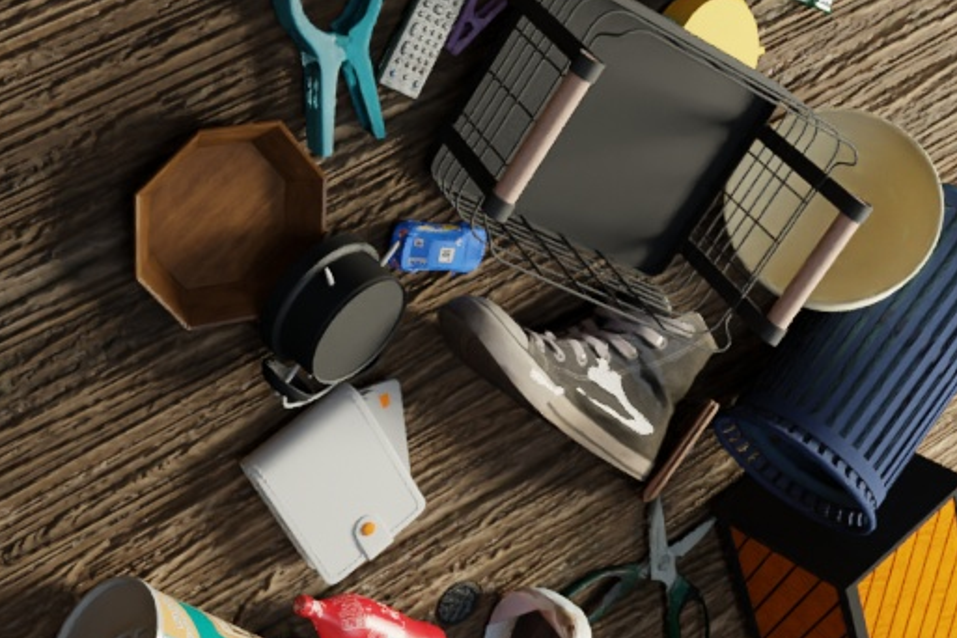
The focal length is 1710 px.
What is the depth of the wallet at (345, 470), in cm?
112.5
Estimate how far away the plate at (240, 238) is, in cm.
101.0
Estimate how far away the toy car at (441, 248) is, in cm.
108.7
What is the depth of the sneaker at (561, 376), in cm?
116.0
